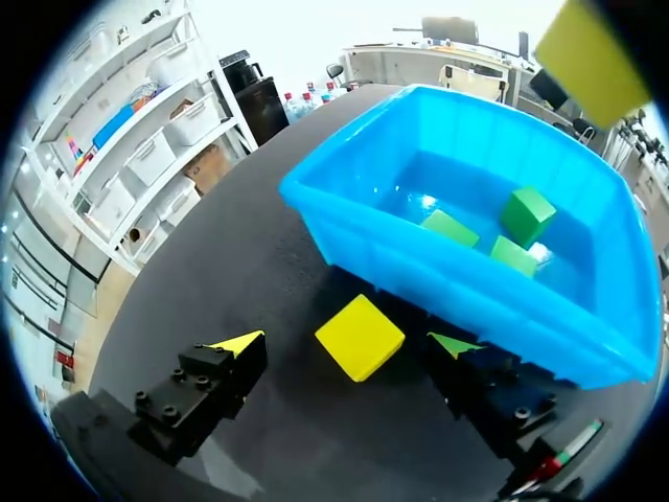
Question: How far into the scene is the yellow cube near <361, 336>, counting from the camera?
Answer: 95 millimetres

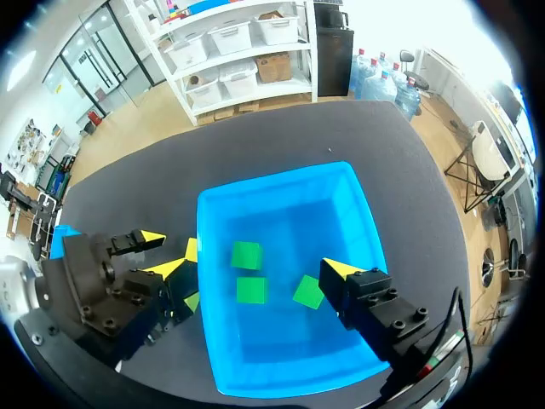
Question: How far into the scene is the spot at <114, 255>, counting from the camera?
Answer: 160 millimetres

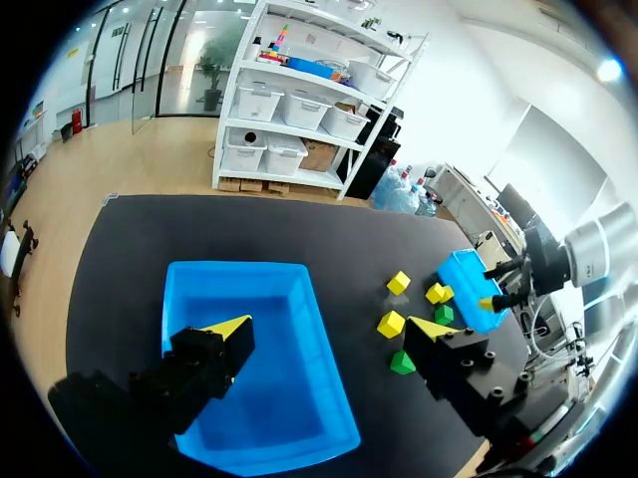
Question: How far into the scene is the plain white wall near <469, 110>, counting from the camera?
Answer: 1865 millimetres

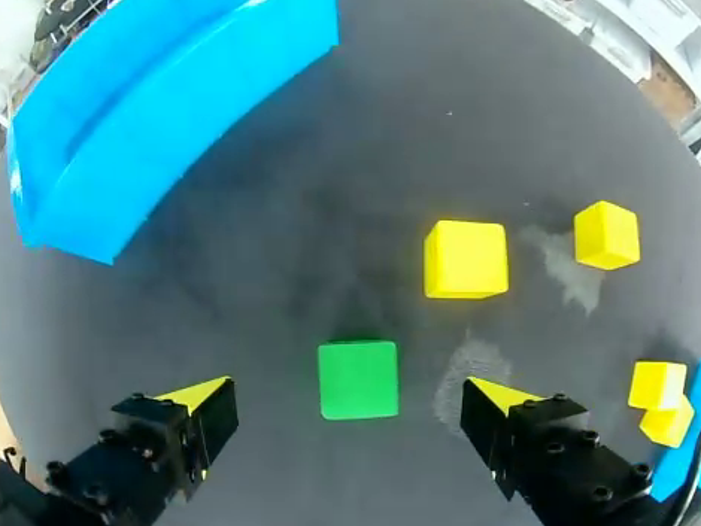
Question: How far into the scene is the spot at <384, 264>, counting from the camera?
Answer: 150 millimetres

